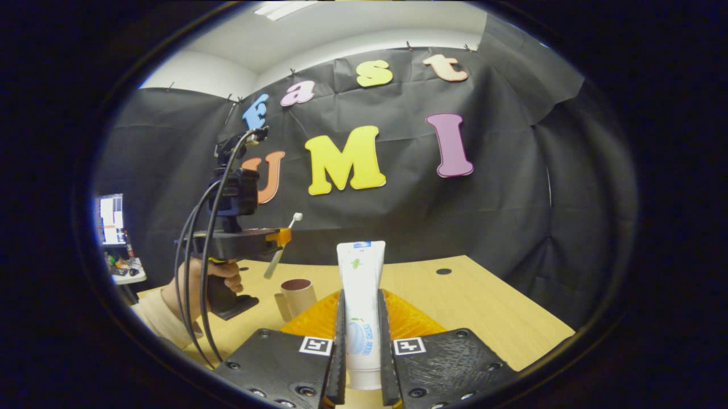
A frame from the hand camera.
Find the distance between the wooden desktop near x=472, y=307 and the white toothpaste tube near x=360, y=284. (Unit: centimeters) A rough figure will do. 38
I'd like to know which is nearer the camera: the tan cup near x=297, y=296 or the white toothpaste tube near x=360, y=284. white toothpaste tube
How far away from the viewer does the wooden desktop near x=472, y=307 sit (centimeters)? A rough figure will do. 32
